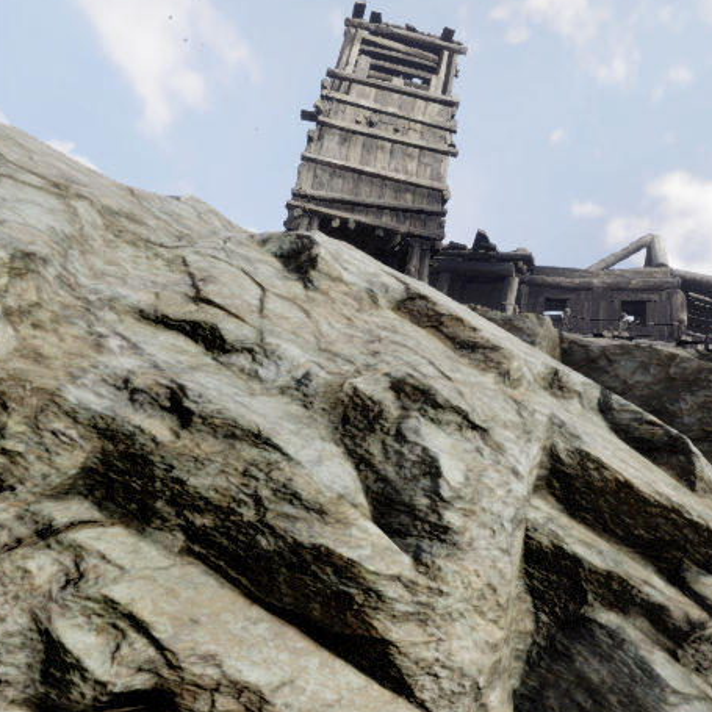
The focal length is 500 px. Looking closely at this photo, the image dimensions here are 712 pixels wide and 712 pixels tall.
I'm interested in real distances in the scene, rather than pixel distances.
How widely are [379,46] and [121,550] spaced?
15.1m

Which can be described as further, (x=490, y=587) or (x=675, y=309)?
(x=675, y=309)

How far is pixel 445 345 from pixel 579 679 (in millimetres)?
2343

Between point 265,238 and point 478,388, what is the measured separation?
2.34m

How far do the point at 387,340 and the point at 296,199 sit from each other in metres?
9.24

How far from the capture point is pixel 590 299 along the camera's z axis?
1873 cm

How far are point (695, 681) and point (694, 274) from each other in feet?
57.7

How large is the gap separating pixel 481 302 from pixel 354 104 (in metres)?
9.91

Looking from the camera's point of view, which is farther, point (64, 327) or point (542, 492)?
point (542, 492)

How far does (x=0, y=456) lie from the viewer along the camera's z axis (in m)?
2.23

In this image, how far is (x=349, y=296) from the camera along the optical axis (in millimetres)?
4196

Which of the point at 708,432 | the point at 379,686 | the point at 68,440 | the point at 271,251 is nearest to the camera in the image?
the point at 68,440

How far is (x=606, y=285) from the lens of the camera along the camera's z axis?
1856 cm

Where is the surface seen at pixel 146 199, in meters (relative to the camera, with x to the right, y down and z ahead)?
(-1.84, -1.37, 4.19)

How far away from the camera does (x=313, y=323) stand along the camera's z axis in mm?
3592

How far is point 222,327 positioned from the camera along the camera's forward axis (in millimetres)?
3108

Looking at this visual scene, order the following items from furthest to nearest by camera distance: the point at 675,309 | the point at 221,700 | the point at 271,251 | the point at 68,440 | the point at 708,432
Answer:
the point at 675,309 → the point at 708,432 → the point at 271,251 → the point at 68,440 → the point at 221,700

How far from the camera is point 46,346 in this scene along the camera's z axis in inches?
97.5

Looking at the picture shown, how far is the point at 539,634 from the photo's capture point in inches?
137

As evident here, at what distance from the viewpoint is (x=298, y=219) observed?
12.0m

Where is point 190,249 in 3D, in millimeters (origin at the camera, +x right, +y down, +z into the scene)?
(-1287, -824, 3735)

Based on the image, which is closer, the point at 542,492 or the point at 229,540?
the point at 229,540

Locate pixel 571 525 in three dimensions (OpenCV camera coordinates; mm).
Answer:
(1486, 1178, 3697)
